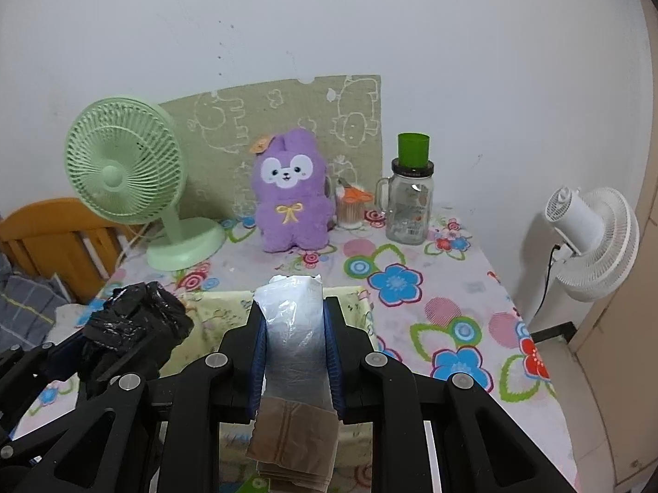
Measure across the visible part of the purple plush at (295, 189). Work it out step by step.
Physical size ≈ 12.1 cm
Edges: (256, 194), (324, 187)
Size in the image = √((324 - 256)² + (194 - 187)²) = 68 px
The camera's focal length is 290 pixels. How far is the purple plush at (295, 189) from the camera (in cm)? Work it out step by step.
Distance = focal length × physical size / size in the image = 290 × 12.1 / 68 = 51.6 cm
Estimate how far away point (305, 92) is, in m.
0.487
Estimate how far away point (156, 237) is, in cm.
55.9
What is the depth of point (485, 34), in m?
0.367
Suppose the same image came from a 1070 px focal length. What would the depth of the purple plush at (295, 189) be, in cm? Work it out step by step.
Distance = focal length × physical size / size in the image = 1070 × 12.1 / 68 = 190.4 cm
